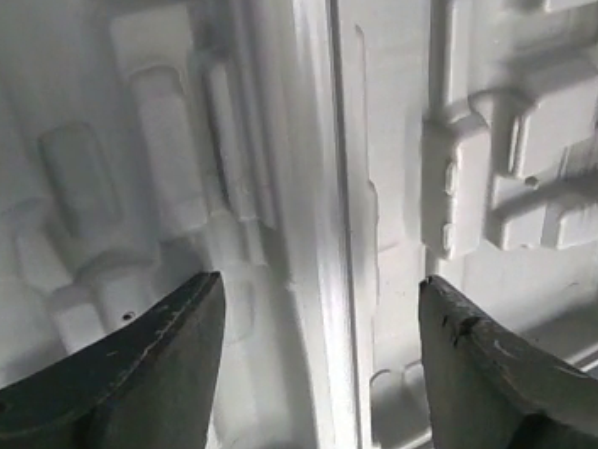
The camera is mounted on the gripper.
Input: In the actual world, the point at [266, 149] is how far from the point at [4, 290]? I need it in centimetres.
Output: That's roughly 6.1 centimetres.
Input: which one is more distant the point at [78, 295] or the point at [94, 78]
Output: The point at [78, 295] is further.
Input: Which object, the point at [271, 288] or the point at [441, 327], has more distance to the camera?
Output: The point at [271, 288] is farther.
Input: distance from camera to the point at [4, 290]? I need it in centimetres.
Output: It's 13.7 centimetres away.
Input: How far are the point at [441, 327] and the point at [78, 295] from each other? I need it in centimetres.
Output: It's about 7.7 centimetres.
